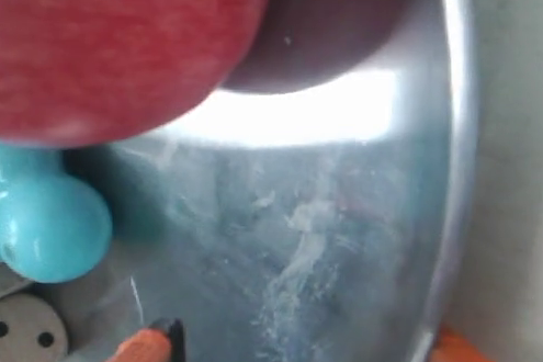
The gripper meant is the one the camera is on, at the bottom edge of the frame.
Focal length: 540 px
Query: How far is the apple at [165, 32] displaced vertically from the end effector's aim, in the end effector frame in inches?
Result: 2.7 inches up
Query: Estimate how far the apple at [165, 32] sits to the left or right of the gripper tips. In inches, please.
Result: 0.8 inches left
